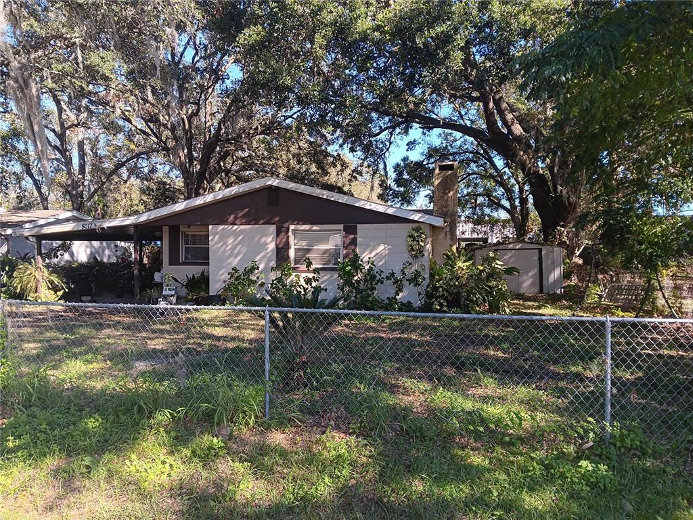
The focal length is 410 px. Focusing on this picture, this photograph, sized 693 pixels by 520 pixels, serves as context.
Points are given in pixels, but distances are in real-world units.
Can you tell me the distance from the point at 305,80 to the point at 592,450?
37.1 ft

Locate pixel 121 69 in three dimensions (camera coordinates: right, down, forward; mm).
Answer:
(-6985, -5914, 12867)

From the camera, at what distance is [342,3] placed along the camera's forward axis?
37.8 ft

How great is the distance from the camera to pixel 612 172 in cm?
770

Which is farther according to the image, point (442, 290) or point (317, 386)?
point (442, 290)

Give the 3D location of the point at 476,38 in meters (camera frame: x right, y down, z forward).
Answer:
(3.57, -6.08, 11.37)

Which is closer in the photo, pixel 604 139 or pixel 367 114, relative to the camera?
pixel 604 139

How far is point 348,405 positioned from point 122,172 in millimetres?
23826

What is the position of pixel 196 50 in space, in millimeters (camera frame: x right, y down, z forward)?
(-5269, -7363, 14570)

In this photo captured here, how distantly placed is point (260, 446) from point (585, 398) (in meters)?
3.39

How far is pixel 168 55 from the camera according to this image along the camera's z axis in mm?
13773

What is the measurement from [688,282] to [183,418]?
11797mm

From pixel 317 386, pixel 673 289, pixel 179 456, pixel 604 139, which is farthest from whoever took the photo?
pixel 673 289

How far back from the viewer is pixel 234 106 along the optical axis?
562 inches

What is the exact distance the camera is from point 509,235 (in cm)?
3092

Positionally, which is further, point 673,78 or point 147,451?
point 673,78

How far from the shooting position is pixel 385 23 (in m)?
10.9

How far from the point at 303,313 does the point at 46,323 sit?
23.3 feet

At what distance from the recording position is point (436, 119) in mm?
15070

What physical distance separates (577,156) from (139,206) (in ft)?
82.7

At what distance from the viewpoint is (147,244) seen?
1952 centimetres

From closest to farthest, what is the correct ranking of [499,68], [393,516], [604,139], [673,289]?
[393,516] < [604,139] < [673,289] < [499,68]

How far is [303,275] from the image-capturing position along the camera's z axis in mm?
11391
